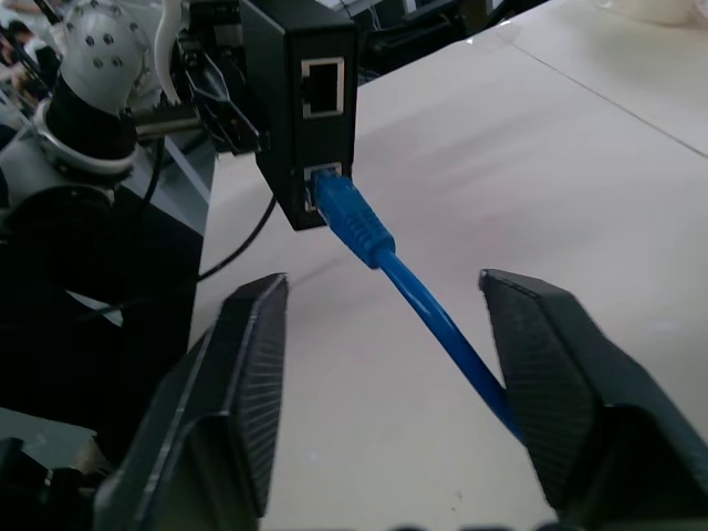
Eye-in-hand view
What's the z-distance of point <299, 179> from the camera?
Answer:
Roughly 0.137 meters.
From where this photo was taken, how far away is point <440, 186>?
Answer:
It's roughly 0.371 meters from the lens.
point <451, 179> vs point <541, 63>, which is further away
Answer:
Point <541, 63> is further away.
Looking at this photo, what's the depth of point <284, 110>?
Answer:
Looks like 0.125 meters.
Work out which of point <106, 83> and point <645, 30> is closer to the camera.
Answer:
Going with point <106, 83>.
